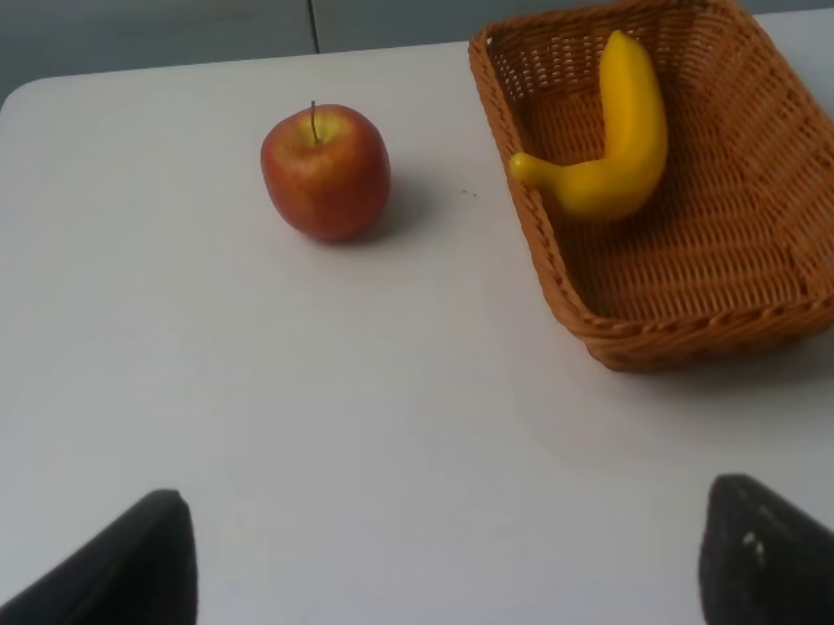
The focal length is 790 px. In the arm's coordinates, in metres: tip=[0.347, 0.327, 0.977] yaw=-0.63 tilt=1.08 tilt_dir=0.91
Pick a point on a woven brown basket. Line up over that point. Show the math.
Woven brown basket: at (730, 327)
Where the gripper would land: below the image
Gap right in the image ≈ 0.152 m
Gap up in the image ≈ 0.178 m
Image right, in the arm's axes = (cos(yaw), sin(yaw)) = (cos(-0.63), sin(-0.63)) = (0.808, -0.589)
Image up, in the arm's axes = (-sin(yaw), cos(yaw)) = (0.589, 0.808)
Move = gap right × image right + gap up × image up = 0.152 × (0.808, -0.589) + 0.178 × (0.589, 0.808) = (0.228, 0.054) m
Target = tip + move = (0.347, 0.327) + (0.228, 0.054) = (0.575, 0.381) m
Distance to move = √(0.228² + 0.054²) = 0.234 m
Lined up to begin with (within 0.02 m)? 0.234 ≥ 0.02, so no
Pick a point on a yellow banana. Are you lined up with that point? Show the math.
Yellow banana: at (613, 130)
Where the gripper would land: below the image
Gap right in the image ≈ 0.128 m
Gap up in the image ≈ 0.349 m
Image right, in the arm's axes = (cos(yaw), sin(yaw)) = (cos(-0.63), sin(-0.63)) = (0.808, -0.589)
Image up, in the arm's axes = (-sin(yaw), cos(yaw)) = (0.589, 0.808)
Move = gap right × image right + gap up × image up = 0.128 × (0.808, -0.589) + 0.349 × (0.589, 0.808) = (0.309, 0.207) m
Target = tip + move = (0.347, 0.327) + (0.309, 0.207) = (0.656, 0.534) m
Distance to move = √(0.309² + 0.207²) = 0.372 m
Lined up (within 0.02 m)? 0.372 ≥ 0.02, so no
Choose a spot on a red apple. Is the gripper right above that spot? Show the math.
Red apple: at (327, 173)
Where the gripper would land: below the image
Gap right in the image ≈ -0.047 m
Gap up in the image ≈ 0.301 m
Image right, in the arm's axes = (cos(yaw), sin(yaw)) = (cos(-0.63), sin(-0.63)) = (0.808, -0.589)
Image up, in the arm's axes = (-sin(yaw), cos(yaw)) = (0.589, 0.808)
Move = gap right × image right + gap up × image up = -0.047 × (0.808, -0.589) + 0.301 × (0.589, 0.808) = (0.139, 0.271) m
Target = tip + move = (0.347, 0.327) + (0.139, 0.271) = (0.486, 0.598) m
Distance to move = √(0.139² + 0.271²) = 0.305 m
Lined up (within 0.02 m)? 0.305 ≥ 0.02, so no
